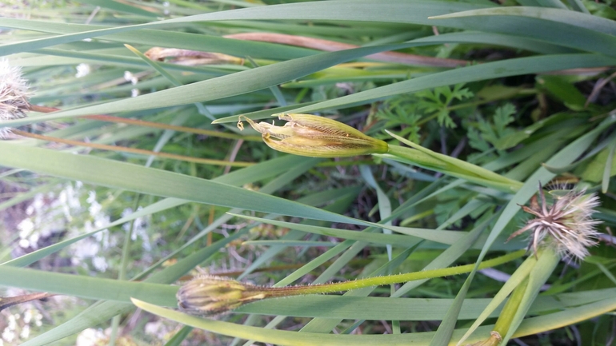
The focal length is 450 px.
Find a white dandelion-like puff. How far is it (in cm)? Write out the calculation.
Location: (563, 224)
Opposite edges: (511, 234), (600, 221)
Apparent span = √((600 - 511)² + (234 - 221)²) = 90 px
Real span ≈ 3.7 cm
Distance = focal length × real span / apparent span = 450 × 3.7 / 90 = 18.5 cm
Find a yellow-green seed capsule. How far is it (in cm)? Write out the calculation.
Location: (316, 137)
Opposite edges: (238, 126), (388, 149)
Apparent span = √((388 - 238)² + (149 - 126)²) = 152 px
Real span ≈ 5.1 cm
Distance = focal length × real span / apparent span = 450 × 5.1 / 152 = 15.1 cm
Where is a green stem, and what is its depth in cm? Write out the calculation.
Location: (385, 279)
Opposite edges: (260, 293), (524, 252)
Apparent span = √((524 - 260)² + (293 - 252)²) = 267 px
Real span ≈ 9.4 cm
Distance = focal length × real span / apparent span = 450 × 9.4 / 267 = 15.8 cm
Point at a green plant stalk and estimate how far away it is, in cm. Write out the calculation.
Location: (246, 293)
Opposite edges: (179, 300), (525, 252)
Apparent span = √((525 - 179)² + (300 - 252)²) = 349 px
Real span ≈ 10.8 cm
Distance = focal length × real span / apparent span = 450 × 10.8 / 349 = 13.9 cm
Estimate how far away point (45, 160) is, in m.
0.138
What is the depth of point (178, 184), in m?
0.153
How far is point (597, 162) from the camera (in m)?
0.233
